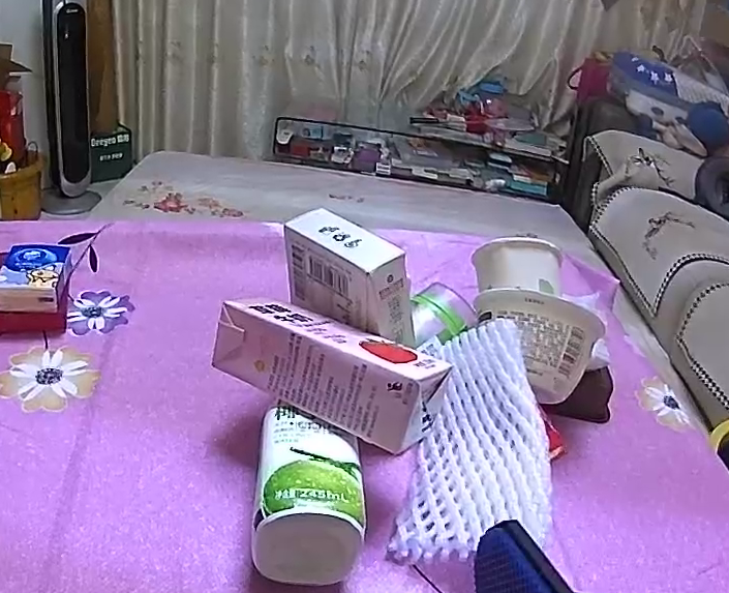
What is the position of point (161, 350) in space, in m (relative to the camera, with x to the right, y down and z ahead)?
(-0.142, 0.037, 0.432)

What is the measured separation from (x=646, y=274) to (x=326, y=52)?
1.796 m

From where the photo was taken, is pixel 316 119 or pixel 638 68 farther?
pixel 316 119

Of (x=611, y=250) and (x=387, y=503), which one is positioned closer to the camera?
(x=387, y=503)

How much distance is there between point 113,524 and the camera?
0.292 m

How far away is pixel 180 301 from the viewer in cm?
49.2

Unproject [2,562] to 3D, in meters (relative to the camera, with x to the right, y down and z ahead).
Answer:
(-0.172, 0.130, 0.254)

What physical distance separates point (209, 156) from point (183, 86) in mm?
444

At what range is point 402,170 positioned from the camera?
2619 mm

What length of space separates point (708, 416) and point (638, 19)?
207.7cm

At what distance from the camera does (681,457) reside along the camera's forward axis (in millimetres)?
430

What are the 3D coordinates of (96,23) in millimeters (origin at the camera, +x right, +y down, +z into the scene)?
(-1122, -1260, 2491)

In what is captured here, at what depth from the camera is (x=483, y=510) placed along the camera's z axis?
303 millimetres

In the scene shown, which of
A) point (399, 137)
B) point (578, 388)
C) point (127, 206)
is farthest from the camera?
point (399, 137)

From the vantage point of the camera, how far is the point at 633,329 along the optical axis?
5.773 ft

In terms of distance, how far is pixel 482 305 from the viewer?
41.4cm

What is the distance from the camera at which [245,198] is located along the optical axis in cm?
222.0

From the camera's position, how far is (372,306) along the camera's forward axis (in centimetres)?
34.4

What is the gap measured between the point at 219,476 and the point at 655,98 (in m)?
2.432

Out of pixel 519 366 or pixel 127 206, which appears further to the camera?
pixel 127 206

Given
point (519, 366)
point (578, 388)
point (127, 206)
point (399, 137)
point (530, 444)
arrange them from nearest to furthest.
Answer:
point (530, 444) → point (519, 366) → point (578, 388) → point (127, 206) → point (399, 137)

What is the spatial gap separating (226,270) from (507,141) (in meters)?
2.378

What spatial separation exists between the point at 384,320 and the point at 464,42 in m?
2.756
